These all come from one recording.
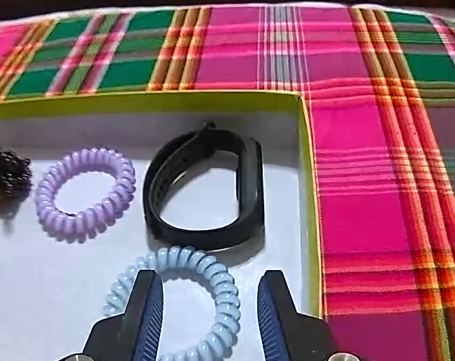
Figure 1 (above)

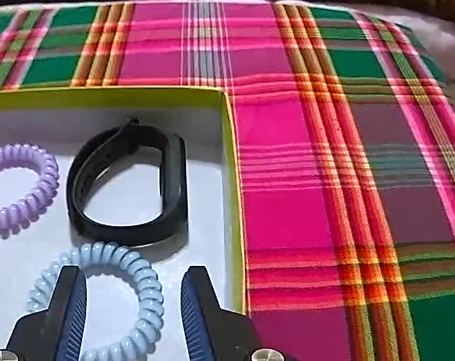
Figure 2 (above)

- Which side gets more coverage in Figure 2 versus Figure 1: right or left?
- right
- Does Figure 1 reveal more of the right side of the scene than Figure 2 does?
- no
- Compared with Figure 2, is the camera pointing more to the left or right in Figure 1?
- left
